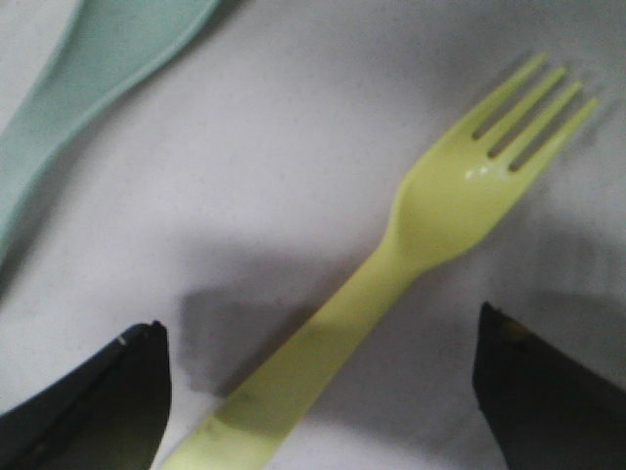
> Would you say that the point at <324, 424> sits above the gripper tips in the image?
No.
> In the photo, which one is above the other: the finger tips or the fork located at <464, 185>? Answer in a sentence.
The fork located at <464, 185> appears above the finger tips in the photo.
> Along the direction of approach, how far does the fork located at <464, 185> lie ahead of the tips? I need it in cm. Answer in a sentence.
For the fingertips to be even with the fork located at <464, 185>, the arm must advance 2.3 centimeters.
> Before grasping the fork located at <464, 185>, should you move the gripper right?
yes
